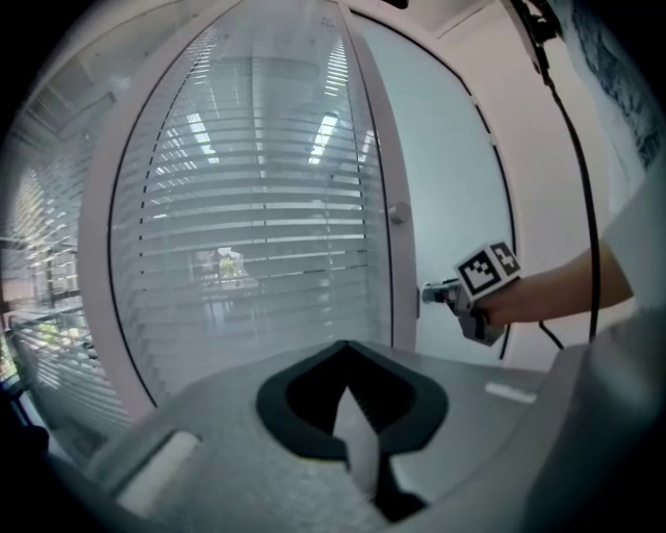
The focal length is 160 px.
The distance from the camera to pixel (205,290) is 140 millimeters.
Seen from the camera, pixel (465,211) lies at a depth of 342 millimeters.
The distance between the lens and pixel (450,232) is 312 millimeters.
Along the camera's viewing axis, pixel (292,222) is 175 millimeters out.
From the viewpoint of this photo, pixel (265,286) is 166 millimeters away.
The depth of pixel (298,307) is 180 millimeters.
